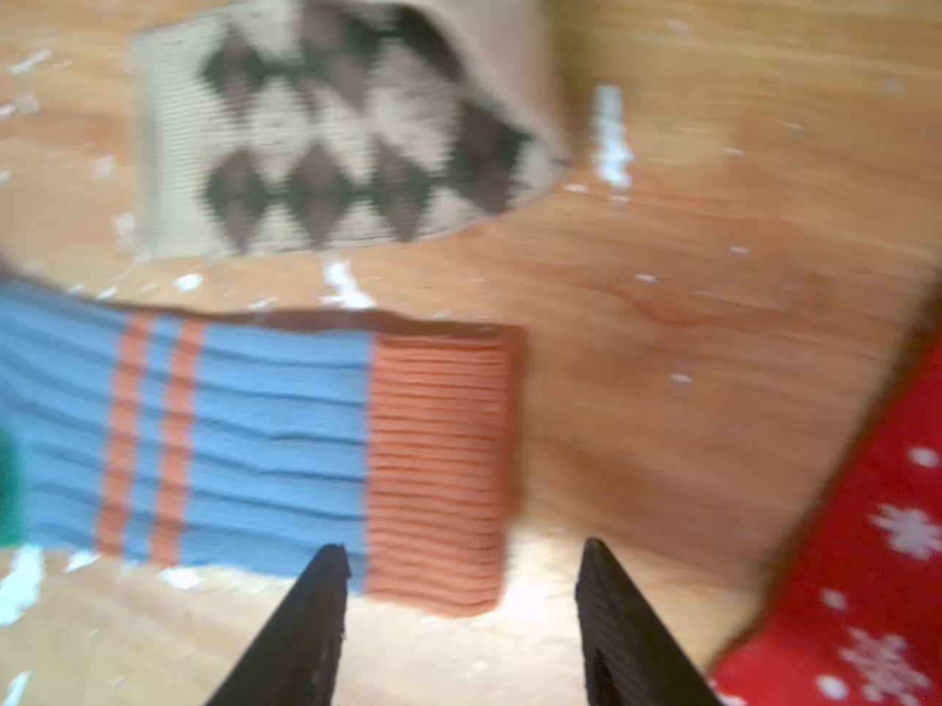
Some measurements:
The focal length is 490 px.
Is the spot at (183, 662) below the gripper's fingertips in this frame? yes
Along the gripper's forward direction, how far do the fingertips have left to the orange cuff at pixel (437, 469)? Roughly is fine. 44 millimeters
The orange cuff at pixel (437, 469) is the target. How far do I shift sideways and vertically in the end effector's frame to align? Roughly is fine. 9 millimeters left, 20 millimeters down
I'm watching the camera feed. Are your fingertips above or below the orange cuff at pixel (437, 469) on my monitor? below
